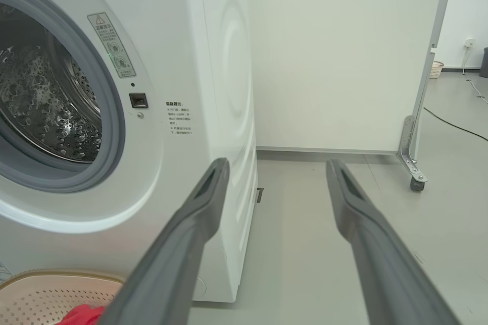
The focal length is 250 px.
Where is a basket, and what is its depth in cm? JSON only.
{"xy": [35, 298], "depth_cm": 45.6}
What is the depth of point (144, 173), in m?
0.385
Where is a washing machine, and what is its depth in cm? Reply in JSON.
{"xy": [100, 103], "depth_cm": 32.9}
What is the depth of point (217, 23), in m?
0.353
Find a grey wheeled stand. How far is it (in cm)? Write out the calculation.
Location: (417, 185)
Opposite edges: (404, 124), (416, 191)
Size in pixels = sqrt((416 - 404)^2 + (191 - 124)^2) = 68 px
Actual size ≈ 25.3 cm
Depth = focal length * actual size / size in pixels = 250 * 25.3 / 68 = 93.0 cm
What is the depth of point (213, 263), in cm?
45.1
